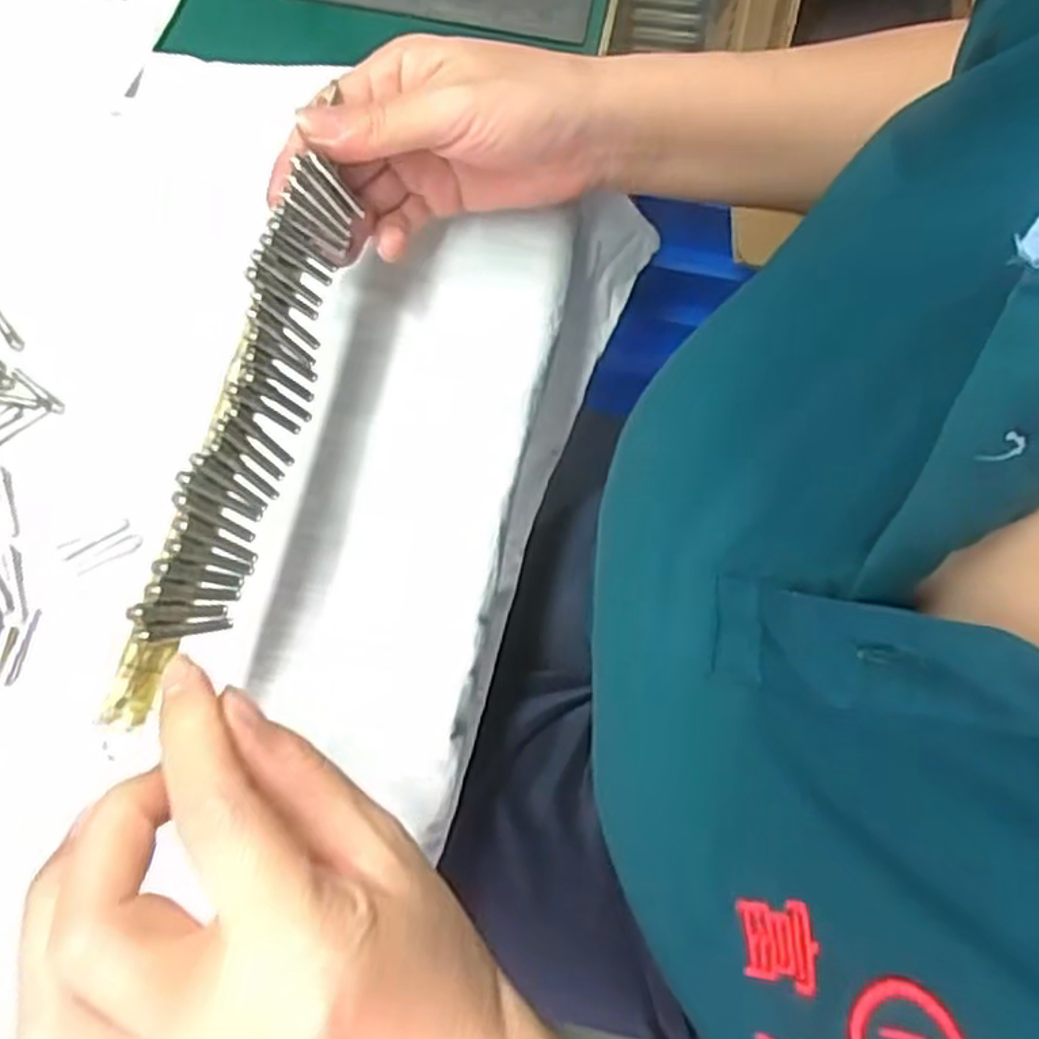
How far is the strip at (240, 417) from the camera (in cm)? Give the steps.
Edges: (325, 158), (127, 732)
Real size: about 18.9 cm
Size in pixels = sqrt((325 - 127)^2 + (732 - 158)^2) = 607 px
Focal length: about 910 px
Distance from the camera = focal length * real size / size in pixels = 910 * 18.9 / 607 = 28.3 cm
